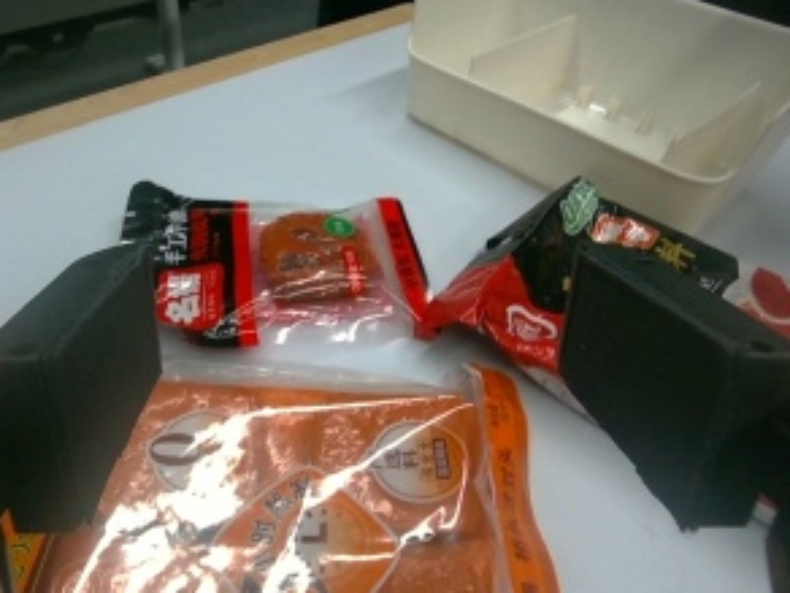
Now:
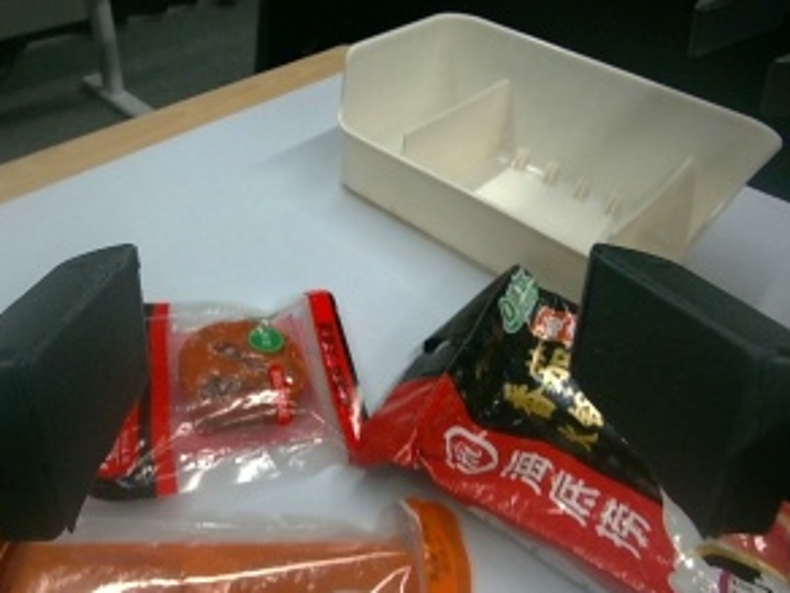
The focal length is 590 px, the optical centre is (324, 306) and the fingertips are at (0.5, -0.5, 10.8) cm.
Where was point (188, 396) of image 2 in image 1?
[268, 268]
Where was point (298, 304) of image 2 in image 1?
[369, 207]
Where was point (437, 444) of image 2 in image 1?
[500, 312]
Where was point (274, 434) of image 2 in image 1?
[347, 302]
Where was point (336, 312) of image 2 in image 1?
[404, 215]
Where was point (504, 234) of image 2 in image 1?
[566, 150]
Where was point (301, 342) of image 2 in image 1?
[371, 234]
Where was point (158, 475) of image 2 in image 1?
[241, 330]
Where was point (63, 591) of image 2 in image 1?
[162, 409]
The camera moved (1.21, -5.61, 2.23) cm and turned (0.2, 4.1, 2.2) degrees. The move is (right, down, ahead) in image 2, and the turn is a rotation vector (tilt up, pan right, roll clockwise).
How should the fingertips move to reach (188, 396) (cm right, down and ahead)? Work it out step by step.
Same point in image 1: (268, 268)
Lens distortion: small
Without the rotation = (268, 268) rotated by (-0.2, -4.1, -2.2) degrees = (224, 273)
Parallax in y = 273 - 396 = -123 px
Pixels from centre = 273 - 306 = -33 px
Depth = (focal length * move down - pixels from centre * move ahead) / parallax = (590 * (-5.61) - (-33) * 2.23) / (-123) = (-3309.9 - (-73.59)) / (-123) = -3236.31 / (-123) = 26.3 cm
Right of the camera = (x - centre x) * depth / focal length = (188 - 324) * 26.3 / 590 = -6.1 cm
Down from the camera = (y - centre y) * depth / focal length = (396 - 306) * 26.3 / 590 = 4.0 cm
From the fingertips = (right, down, depth) - fingertips = (-6.1, 4.0, 26.3) - (0.5, -0.5, 10.8) = (-6.6, 4.5, 15.5) cm
If I closed now, would that point be between the fingertips? no
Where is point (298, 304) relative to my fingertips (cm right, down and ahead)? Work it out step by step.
Same point in image 1: (369, 207)
Lens distortion: small
Without the rotation = (369, 207) rotated by (-0.2, -4.1, -2.2) degrees = (323, 209)
Parallax in y = 209 - 304 = -95 px
Pixels from centre = 209 - 306 = -97 px
Depth = (focal length * move down - pixels from centre * move ahead) / parallax = (590 * (-5.61) - (-97) * 2.23) / (-95) = (-3309.9 - (-216.31)) / (-95) = -3093.59 / (-95) = 32.6 cm
Right of the camera = (x - centre x) * depth / focal length = (298 - 324) * 32.6 / 590 = -1.4 cm
Down from the camera = (y - centre y) * depth / focal length = (304 - 306) * 32.6 / 590 = -0.1 cm
From the fingertips = (right, down, depth) - fingertips = (-1.4, -0.1, 32.6) - (0.5, -0.5, 10.8) = (-1.9, 0.4, 21.8) cm
If I closed now, would that point be between the fingertips? no
